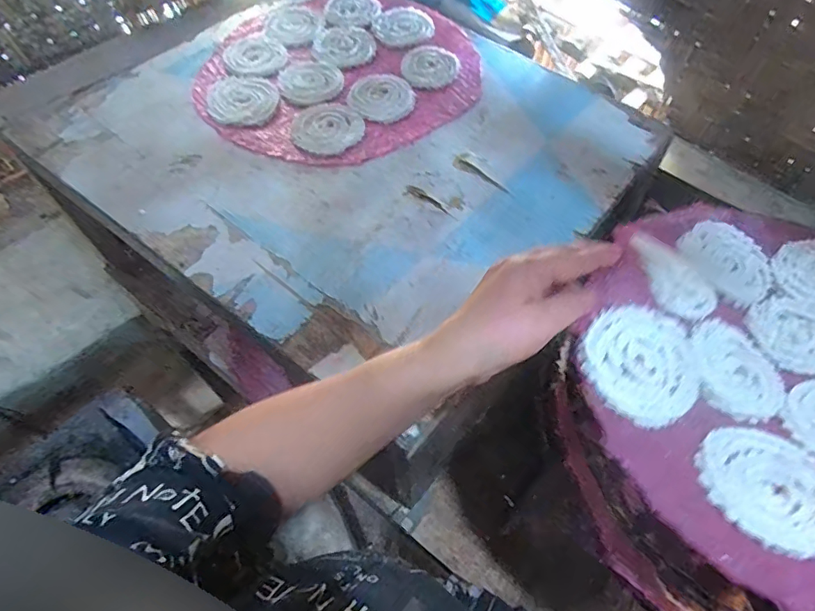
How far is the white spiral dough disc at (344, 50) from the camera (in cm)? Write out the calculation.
Endpoints: (311, 48), (376, 47)
True size ≈ 8.7 cm
Size in pixels = √((376 - 311)² + (48 - 47)²) = 65 px
Focal length ≈ 510 px
Distance = focal length · true size / size in pixels = 510 · 8.7 / 65 = 68.3 cm
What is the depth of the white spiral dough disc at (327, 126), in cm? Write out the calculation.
Endpoints: (290, 129), (365, 129)
True size ≈ 8.9 cm
Size in pixels = 365 - 290 = 75 px
Distance = focal length · true size / size in pixels = 510 · 8.9 / 75 = 60.5 cm
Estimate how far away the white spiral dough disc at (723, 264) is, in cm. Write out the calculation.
Endpoints: (696, 223), (765, 295)
True size ≈ 8.6 cm
Size in pixels = √((765 - 696)² + (295 - 223)²) = 100 px
Distance = focal length · true size / size in pixels = 510 · 8.6 / 100 = 43.9 cm
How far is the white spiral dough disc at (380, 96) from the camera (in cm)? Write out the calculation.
Endpoints: (346, 98), (415, 98)
True size ≈ 8.6 cm
Size in pixels = 415 - 346 = 69 px
Distance = focal length · true size / size in pixels = 510 · 8.6 / 69 = 63.6 cm
